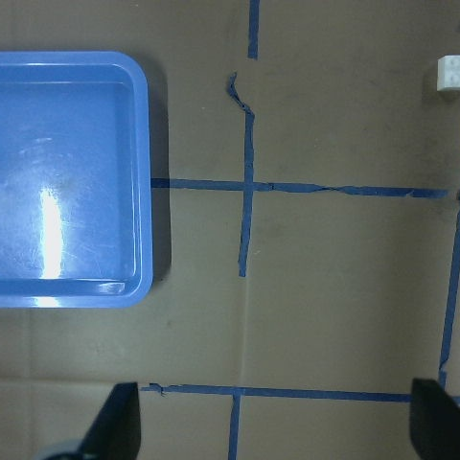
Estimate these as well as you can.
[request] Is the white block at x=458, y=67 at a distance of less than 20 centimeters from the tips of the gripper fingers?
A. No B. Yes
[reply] A
